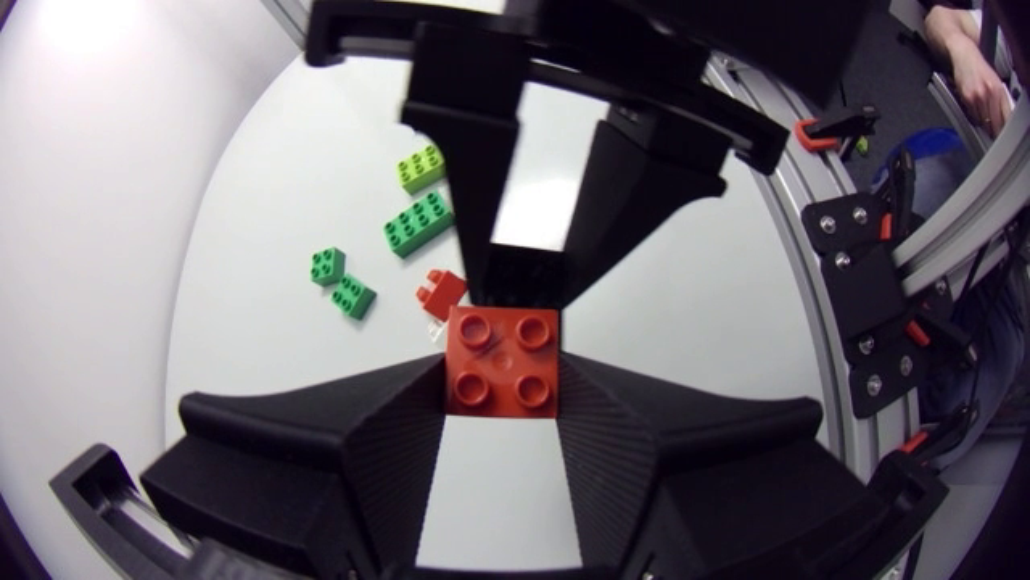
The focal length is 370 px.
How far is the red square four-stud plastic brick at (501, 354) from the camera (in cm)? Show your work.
Physical span ≈ 3.1 cm
Endpoints: (498, 416), (505, 308)
Span in the image = √((505 − 498)² + (416 − 308)²) = 108 px
Distance = focal length × physical span / span in the image = 370 × 3.1 / 108 = 10.6 cm
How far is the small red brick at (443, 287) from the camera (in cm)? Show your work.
Physical span ≈ 3.2 cm
Endpoints: (426, 312), (453, 274)
Span in the image = √((453 − 426)² + (312 − 274)²) = 47 px
Distance = focal length × physical span / span in the image = 370 × 3.2 / 47 = 25.2 cm
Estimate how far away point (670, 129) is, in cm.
8.8
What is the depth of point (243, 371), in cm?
35.6
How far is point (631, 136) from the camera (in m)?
0.103
